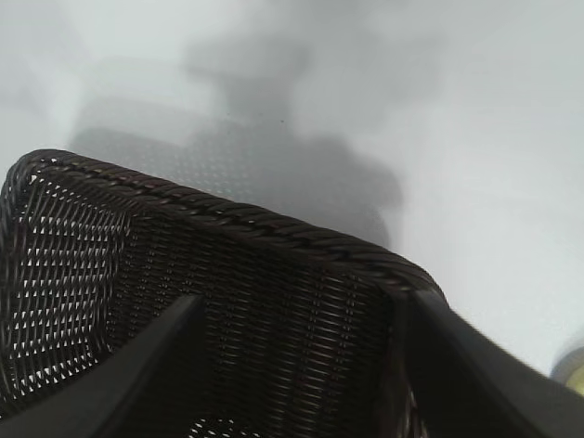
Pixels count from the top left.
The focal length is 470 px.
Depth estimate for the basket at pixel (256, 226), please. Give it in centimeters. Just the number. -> 23.3
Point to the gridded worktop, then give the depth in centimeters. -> no gridded worktop in this image
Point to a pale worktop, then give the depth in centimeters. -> (479, 134), 30.7cm
